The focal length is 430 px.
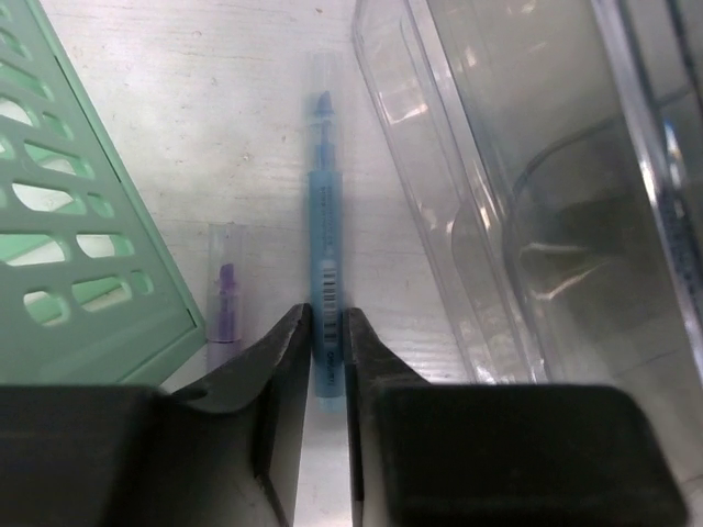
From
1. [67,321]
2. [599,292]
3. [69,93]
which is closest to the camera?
[67,321]

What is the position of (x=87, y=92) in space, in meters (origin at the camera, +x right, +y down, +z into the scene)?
(-0.085, -0.058, 0.141)

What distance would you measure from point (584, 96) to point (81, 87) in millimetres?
170

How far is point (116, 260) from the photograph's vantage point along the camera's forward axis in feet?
0.37

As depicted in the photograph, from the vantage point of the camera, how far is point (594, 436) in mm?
31

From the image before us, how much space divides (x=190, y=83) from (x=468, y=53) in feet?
0.31

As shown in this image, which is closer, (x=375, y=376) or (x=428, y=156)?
(x=375, y=376)

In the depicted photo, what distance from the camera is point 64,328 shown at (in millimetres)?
81

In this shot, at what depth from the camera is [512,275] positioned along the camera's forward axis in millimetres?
153

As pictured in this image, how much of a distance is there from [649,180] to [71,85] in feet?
0.65

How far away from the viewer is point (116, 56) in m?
0.14

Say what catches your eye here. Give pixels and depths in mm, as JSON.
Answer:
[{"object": "blue marker", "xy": [324, 220], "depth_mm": 145}, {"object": "purple pen", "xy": [225, 296], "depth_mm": 144}]

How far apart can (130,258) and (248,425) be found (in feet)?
0.27

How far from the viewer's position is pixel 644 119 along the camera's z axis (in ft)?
0.49

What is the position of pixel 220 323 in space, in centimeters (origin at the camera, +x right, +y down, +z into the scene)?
(-4.1, 1.8, 14.3)

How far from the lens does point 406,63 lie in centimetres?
14.6

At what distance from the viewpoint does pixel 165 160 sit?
0.14 meters

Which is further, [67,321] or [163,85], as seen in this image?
[163,85]
